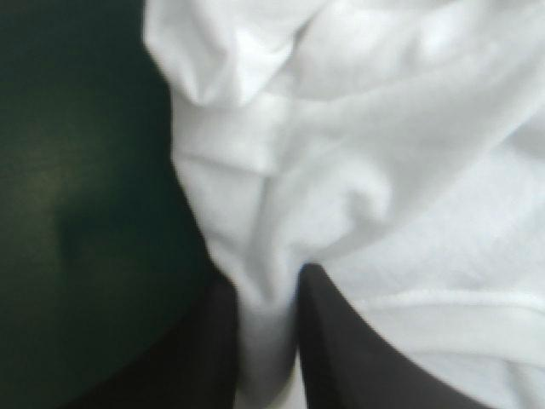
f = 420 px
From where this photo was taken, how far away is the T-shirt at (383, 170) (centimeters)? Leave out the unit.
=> 11.9
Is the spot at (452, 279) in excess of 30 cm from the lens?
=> Nope.
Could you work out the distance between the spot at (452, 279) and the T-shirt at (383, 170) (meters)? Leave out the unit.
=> 0.044
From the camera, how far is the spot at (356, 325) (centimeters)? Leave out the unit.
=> 8.4
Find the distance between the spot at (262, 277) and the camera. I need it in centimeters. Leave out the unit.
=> 11.4
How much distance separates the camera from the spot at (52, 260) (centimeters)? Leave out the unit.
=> 11.5
